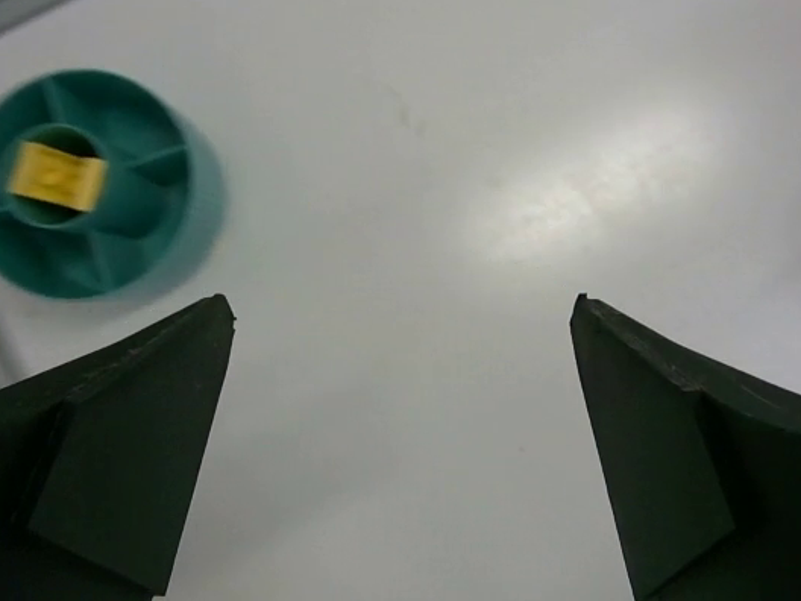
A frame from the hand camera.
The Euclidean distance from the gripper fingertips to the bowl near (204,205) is 11.1 inches.
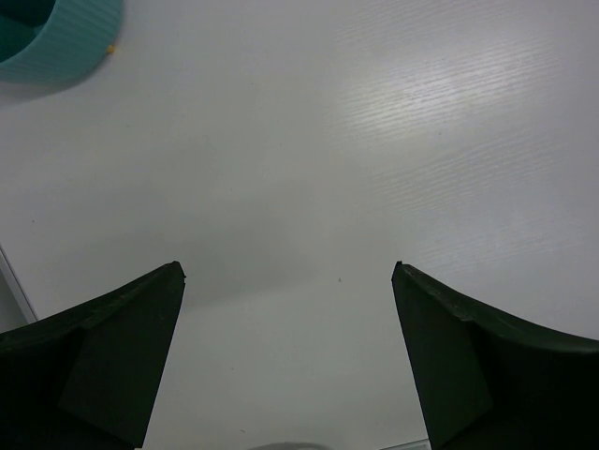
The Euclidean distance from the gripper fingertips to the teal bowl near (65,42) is 8.9 inches.
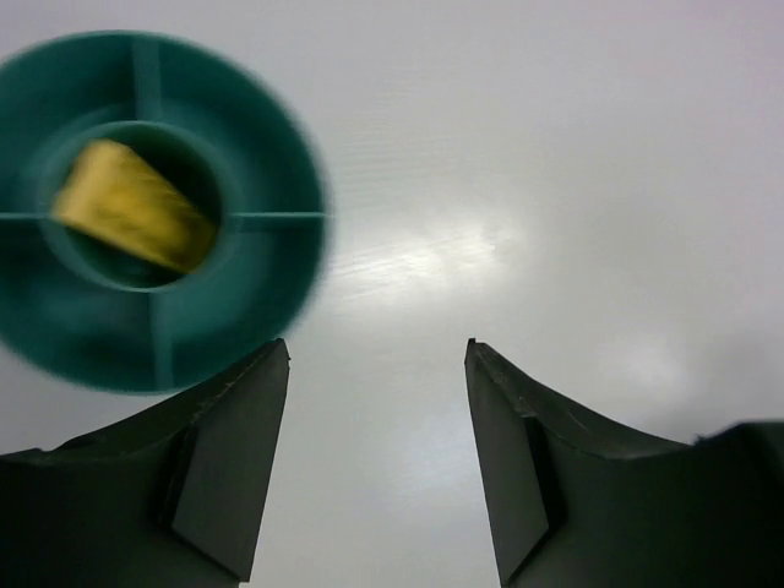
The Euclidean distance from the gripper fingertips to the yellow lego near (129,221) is 4.6 inches.
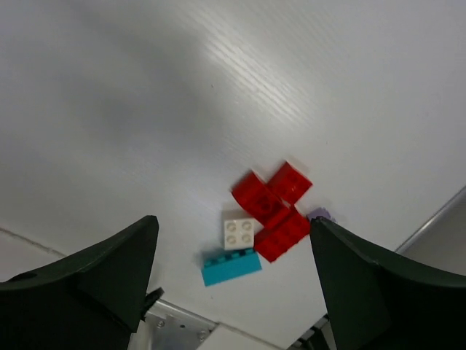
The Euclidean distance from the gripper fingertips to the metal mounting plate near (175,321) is 10.4 inches.
